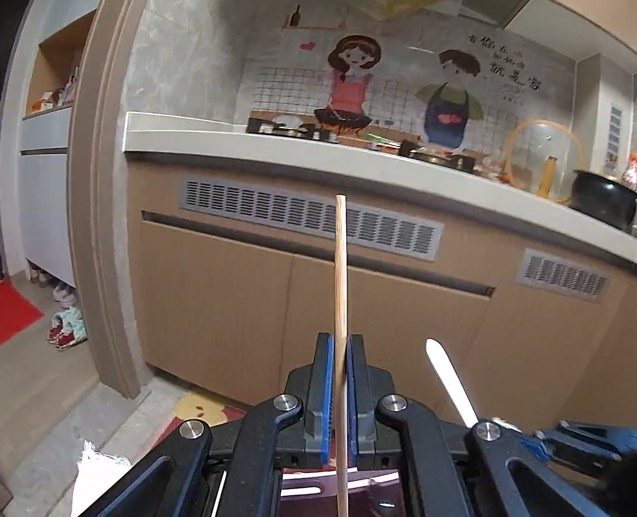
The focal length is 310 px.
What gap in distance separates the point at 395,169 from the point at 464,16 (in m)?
0.950

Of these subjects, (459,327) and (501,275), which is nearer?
(501,275)

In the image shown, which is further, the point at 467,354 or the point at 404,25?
the point at 404,25

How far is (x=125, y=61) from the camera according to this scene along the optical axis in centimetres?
52.7

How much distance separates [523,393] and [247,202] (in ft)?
2.810

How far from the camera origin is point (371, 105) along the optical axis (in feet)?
3.402

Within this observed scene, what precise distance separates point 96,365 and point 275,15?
4.991ft

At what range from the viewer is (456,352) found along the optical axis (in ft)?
2.094

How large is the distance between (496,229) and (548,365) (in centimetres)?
42.1

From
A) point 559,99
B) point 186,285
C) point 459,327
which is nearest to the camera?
point 459,327

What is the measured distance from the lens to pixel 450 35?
866 millimetres

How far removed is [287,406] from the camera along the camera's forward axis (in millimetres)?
74

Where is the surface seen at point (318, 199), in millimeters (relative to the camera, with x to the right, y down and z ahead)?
(0, -118, 605)

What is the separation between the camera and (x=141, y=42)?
545mm

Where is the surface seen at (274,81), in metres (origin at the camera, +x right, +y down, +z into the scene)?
(-0.192, -0.721, 1.087)

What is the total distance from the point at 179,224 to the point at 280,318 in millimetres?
344

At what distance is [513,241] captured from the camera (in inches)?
21.09

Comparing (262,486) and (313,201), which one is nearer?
(262,486)

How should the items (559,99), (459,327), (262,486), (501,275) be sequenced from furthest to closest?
(559,99), (459,327), (501,275), (262,486)

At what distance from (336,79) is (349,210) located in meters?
0.739

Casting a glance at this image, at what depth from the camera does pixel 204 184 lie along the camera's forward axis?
2.135 feet

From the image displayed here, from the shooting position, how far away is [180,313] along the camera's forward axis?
789 millimetres

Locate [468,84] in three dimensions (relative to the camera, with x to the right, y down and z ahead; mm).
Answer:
(553, -669, 918)
